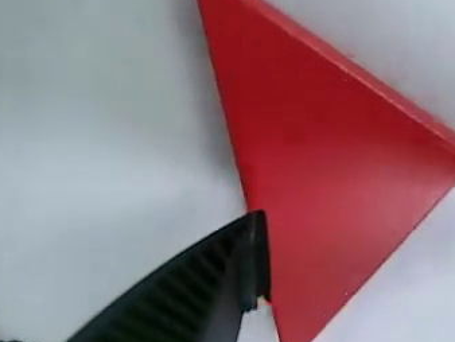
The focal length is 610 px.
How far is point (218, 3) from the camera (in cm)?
11.4
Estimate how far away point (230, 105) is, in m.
0.12
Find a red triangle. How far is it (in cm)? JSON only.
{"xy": [343, 163], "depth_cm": 12.6}
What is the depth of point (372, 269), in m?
0.14
